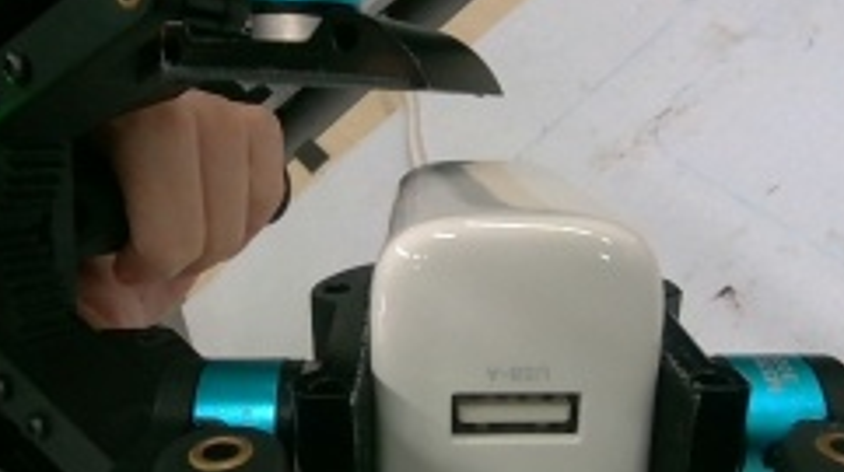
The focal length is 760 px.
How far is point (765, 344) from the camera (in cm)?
30.8
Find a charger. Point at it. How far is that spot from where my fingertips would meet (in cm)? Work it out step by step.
Where the fingertips would meet: at (469, 326), depth ≈ 11.2 cm
Charger: at (516, 323), depth ≈ 8.0 cm
Ahead = object depth − fingertip depth = 8.0 − 11.2 = -3.2 cm
Right of the fingertips ≈ 0.2 cm
Down from the fingertips ≈ -0.2 cm
Straight-line distance = √(ahead² + right² + down²) = √((-3.2)² + 0.2² + (-0.2)²) = 3.2 cm
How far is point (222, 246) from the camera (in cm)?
20.2
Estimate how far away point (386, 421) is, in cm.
8.3
